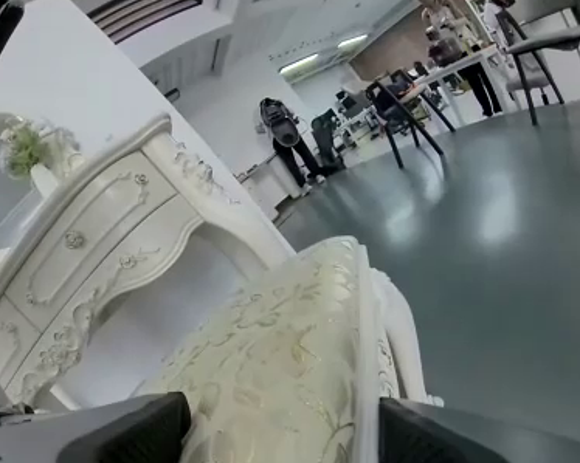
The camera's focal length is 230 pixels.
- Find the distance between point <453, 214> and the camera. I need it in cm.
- I'd estimate 90.3 centimeters.
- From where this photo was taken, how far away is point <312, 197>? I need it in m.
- I'd say 2.918 meters.
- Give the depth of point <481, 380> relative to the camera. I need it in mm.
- The depth is 350 millimeters.
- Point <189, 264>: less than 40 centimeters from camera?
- No
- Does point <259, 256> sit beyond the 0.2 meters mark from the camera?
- Yes
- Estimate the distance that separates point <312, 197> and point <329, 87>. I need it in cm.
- Around 376.2 centimeters.
